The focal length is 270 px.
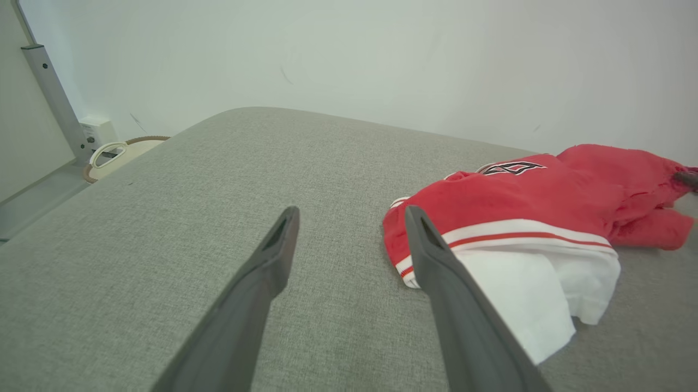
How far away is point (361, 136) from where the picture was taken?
1.208 feet

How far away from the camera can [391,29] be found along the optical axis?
0.504m

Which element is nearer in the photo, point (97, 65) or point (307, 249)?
point (307, 249)

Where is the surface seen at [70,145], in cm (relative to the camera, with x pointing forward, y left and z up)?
(70.2, 75.8, 11.6)

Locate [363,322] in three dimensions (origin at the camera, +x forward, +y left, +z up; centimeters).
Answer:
(16.5, -1.0, -8.3)

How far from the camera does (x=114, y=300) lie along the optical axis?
0.542ft

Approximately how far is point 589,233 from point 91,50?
3.269 feet

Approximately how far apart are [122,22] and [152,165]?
0.553 m

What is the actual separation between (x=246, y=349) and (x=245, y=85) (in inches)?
25.49

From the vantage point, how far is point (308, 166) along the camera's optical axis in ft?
0.942

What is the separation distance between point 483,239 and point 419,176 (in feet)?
0.417

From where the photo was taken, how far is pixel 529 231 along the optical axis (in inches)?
6.35

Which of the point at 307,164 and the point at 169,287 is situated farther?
the point at 307,164

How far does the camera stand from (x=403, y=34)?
19.83 inches

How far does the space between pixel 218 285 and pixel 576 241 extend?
231 mm

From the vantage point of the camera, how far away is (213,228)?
21.3 cm

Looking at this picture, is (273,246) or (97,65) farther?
(97,65)

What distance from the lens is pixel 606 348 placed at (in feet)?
0.524

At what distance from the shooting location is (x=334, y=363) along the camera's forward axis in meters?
0.148

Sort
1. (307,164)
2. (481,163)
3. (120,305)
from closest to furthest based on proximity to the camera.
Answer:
(120,305)
(307,164)
(481,163)

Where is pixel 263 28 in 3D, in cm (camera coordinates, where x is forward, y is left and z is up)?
(54.4, 17.2, 33.0)

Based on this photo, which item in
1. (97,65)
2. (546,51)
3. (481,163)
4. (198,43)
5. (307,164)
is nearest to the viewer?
(307,164)

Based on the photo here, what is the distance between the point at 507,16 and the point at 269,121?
454 millimetres
